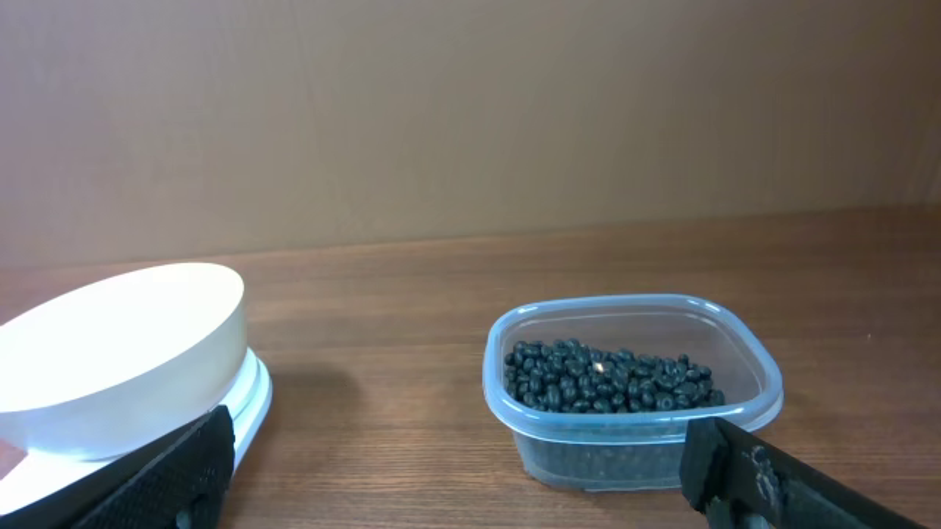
> Which vertical direction in the image should the gripper move in to avoid contact with the scale at (66, 470)?
up
> In the frame, are the jaws right or left of the round plain white bowl at (122, 354)?
right
> Is the gripper currently left of the scale at (66, 470)?
no
